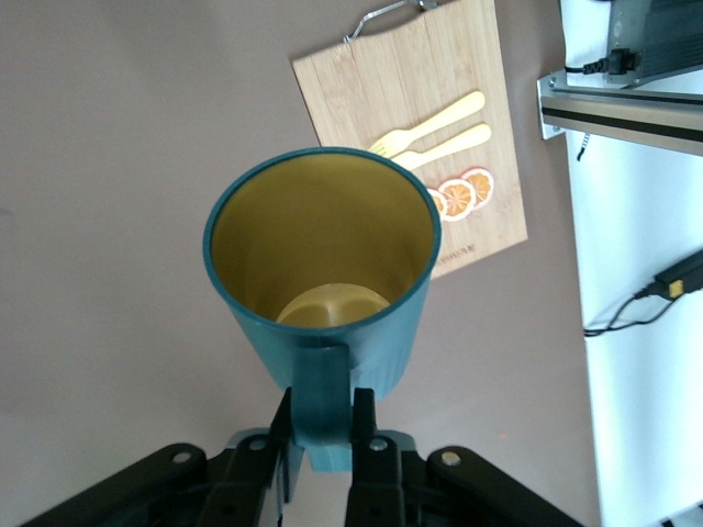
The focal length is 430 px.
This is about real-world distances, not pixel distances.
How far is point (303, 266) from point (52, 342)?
492mm

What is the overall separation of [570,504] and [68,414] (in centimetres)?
106.7

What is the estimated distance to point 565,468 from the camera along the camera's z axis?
3.076 ft

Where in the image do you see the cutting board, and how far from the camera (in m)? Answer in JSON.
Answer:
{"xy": [375, 100], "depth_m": 0.492}

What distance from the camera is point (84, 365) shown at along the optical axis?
56.6 centimetres

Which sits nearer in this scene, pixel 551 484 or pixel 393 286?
pixel 393 286

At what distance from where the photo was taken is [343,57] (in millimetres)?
465

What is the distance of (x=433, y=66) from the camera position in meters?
0.491

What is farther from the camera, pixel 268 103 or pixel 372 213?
pixel 268 103

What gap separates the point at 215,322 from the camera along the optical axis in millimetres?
585

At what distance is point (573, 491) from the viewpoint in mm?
986

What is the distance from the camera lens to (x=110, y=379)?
0.584m

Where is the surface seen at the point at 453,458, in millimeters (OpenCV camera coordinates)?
(25, 49, 110)

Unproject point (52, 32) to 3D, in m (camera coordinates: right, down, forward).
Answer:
(-0.294, -0.229, 0.410)

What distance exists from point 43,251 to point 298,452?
49.8 cm

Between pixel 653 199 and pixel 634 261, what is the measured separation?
0.110 meters

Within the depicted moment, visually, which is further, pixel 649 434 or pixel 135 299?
pixel 649 434

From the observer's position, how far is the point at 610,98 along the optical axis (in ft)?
1.481
